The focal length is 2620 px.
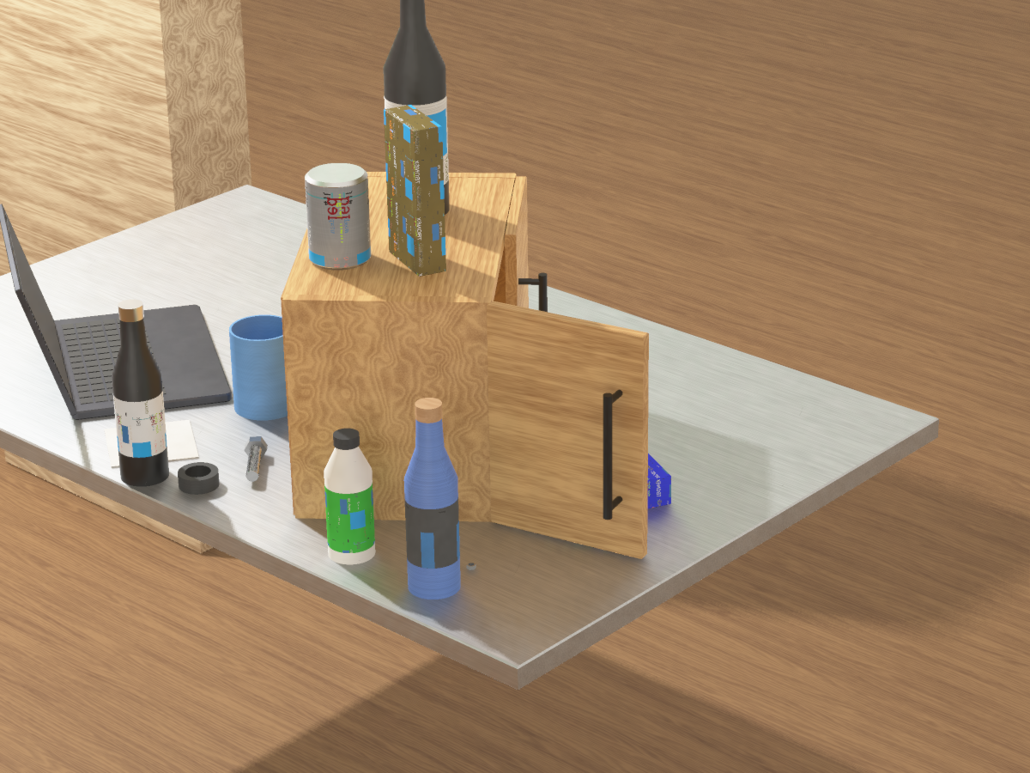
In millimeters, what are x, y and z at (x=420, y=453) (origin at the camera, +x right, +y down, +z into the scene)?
(-105, 74, 2892)

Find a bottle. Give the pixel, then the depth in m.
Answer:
[432,509], 2.902 m

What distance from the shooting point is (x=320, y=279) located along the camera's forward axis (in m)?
3.065

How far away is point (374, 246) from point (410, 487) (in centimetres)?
38.1

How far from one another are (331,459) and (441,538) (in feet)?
0.558

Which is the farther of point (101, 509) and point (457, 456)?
point (101, 509)

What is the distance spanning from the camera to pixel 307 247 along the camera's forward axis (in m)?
3.154

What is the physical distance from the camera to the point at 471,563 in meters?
3.016

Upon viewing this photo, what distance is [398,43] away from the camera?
3155 millimetres

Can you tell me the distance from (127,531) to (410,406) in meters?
1.694

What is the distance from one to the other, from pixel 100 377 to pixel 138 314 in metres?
0.360

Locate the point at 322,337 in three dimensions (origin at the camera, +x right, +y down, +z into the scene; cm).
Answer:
(-22.3, -5.6, 302.8)

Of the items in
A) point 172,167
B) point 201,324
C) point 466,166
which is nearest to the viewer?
point 201,324

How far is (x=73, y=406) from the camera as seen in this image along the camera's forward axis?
3.374 metres

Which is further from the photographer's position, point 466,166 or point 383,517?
point 466,166

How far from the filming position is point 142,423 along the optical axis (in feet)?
10.422

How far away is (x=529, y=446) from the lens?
9.970 ft

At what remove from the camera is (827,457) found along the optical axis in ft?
10.683
